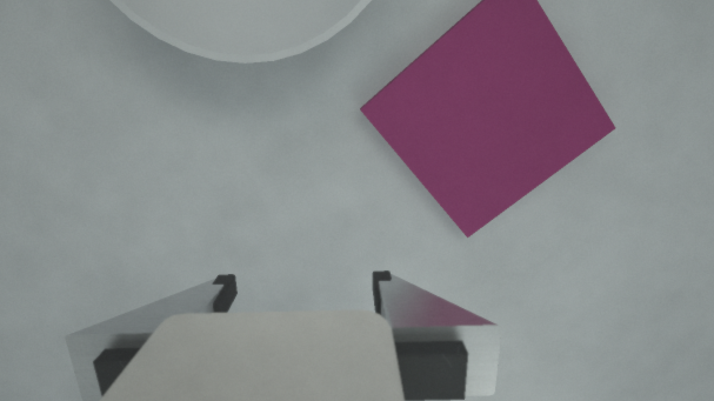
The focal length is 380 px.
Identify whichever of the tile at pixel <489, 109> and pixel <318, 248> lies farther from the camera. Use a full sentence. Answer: For the tile at pixel <489, 109> versus pixel <318, 248>, the deeper object is pixel <318, 248>.
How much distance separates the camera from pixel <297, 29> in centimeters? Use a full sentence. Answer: Seen from the camera, pixel <297, 29> lies at a depth of 16.9 centimeters.
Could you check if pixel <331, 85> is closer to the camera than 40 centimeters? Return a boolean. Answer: True
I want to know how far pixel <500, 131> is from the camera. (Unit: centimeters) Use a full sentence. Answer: The distance between the lens and pixel <500, 131> is 20.0 centimeters.
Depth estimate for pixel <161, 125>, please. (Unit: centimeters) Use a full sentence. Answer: The camera sees pixel <161, 125> at a depth of 20.0 centimeters.
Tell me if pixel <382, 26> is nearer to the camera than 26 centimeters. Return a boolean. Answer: True
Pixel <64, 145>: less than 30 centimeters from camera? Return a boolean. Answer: True
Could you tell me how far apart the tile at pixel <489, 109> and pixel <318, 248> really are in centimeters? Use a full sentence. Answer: The 3D distance between the tile at pixel <489, 109> and pixel <318, 248> comes to 12.1 centimeters.
